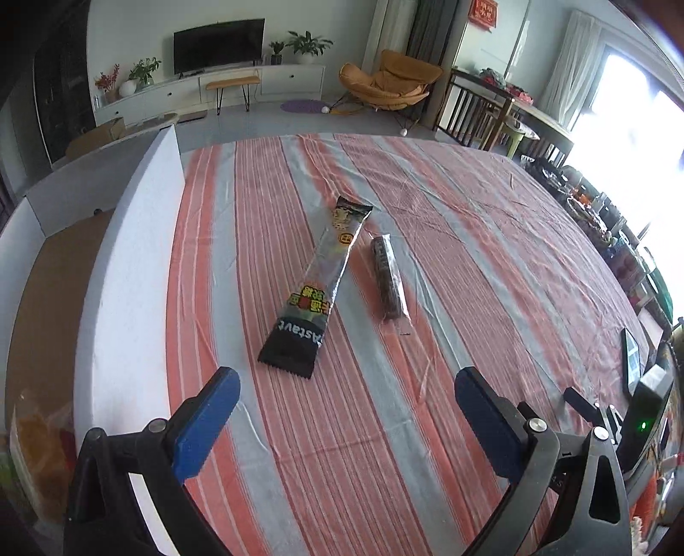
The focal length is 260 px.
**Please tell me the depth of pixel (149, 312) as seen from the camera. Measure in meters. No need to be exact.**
about 0.15 meters

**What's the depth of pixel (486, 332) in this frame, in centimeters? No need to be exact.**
about 25 centimeters

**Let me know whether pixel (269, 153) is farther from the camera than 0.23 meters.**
yep

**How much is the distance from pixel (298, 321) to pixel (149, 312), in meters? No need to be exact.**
about 0.12 meters

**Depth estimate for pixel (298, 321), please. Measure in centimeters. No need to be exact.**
about 21 centimeters

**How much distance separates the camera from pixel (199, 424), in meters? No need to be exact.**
about 0.07 meters

